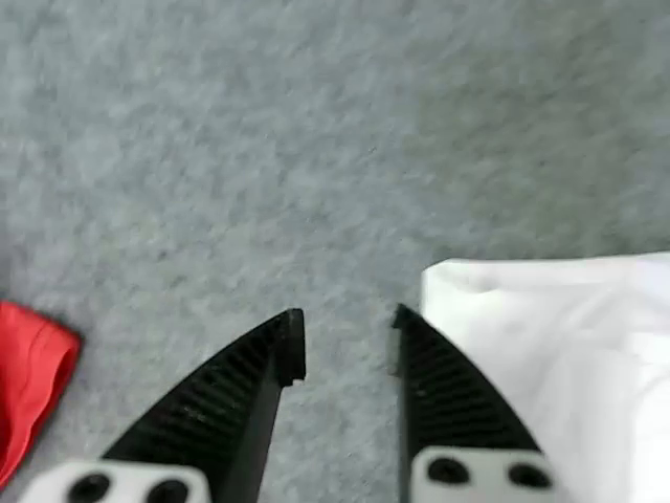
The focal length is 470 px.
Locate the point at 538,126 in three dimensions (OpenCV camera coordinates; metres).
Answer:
(0.094, -0.052, 0.209)

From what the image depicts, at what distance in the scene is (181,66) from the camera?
202 millimetres

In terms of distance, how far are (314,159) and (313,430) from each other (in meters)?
0.132

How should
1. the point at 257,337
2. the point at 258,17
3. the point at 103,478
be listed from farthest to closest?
the point at 258,17 → the point at 257,337 → the point at 103,478

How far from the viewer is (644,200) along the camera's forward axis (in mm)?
215

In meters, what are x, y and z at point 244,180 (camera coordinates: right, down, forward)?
(-0.034, -0.029, 0.212)

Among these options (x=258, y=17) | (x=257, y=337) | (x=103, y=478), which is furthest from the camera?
(x=258, y=17)

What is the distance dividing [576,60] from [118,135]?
0.653 feet

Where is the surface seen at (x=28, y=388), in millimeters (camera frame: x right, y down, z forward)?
(-139, 68, 227)

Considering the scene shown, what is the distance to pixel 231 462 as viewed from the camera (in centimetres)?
7.9

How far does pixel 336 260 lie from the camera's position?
219 mm

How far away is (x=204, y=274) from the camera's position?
220 millimetres

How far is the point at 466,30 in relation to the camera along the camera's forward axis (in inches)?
7.93

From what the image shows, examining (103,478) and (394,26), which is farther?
(394,26)

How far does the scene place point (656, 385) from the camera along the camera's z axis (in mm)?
233

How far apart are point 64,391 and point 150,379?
44 millimetres

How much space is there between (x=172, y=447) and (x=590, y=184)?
206mm

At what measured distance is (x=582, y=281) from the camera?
22.2 centimetres

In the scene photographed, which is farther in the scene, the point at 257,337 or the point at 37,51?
the point at 37,51

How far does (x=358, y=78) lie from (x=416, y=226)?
0.070 metres

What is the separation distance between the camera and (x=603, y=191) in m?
0.214

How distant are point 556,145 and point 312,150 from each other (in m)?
0.107

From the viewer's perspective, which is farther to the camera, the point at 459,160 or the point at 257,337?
the point at 459,160
